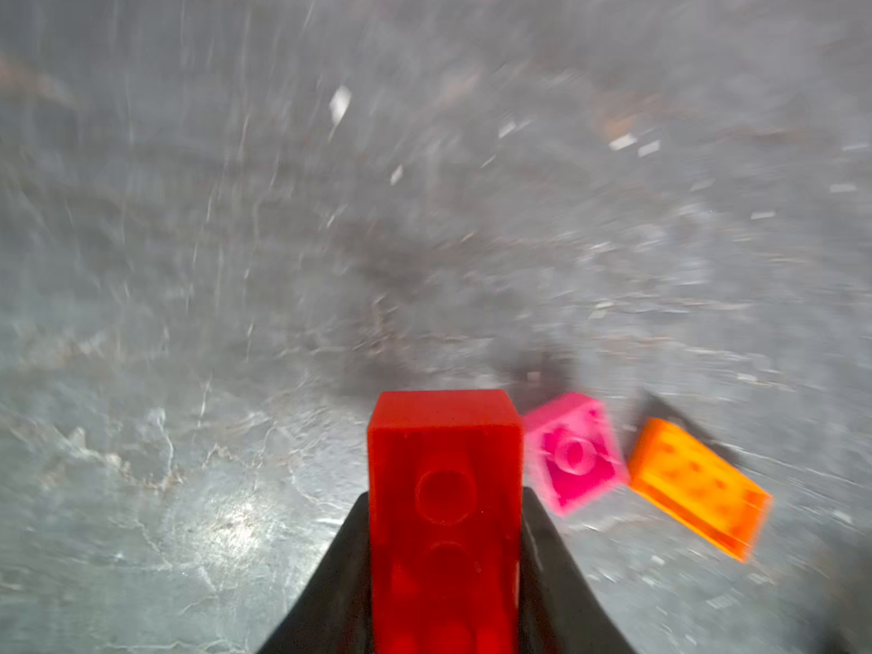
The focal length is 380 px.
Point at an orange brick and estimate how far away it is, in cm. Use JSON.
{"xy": [679, 476], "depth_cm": 16.3}
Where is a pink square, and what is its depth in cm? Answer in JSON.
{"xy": [572, 448], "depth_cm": 14.7}
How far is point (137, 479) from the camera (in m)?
0.134
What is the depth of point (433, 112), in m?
0.159
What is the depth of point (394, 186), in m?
0.155
